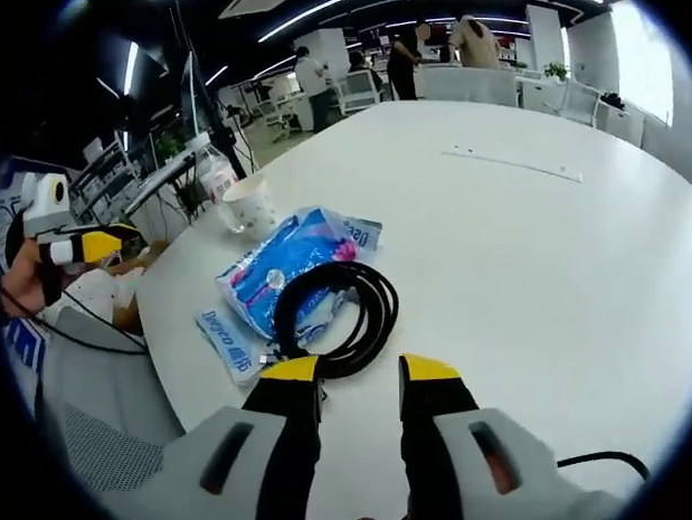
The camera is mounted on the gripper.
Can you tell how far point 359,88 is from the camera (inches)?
93.3
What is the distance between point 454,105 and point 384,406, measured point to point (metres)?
0.956
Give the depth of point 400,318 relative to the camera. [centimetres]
19.7
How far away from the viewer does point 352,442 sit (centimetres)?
13.3
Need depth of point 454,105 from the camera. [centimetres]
68.7
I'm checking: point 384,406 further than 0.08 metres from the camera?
yes
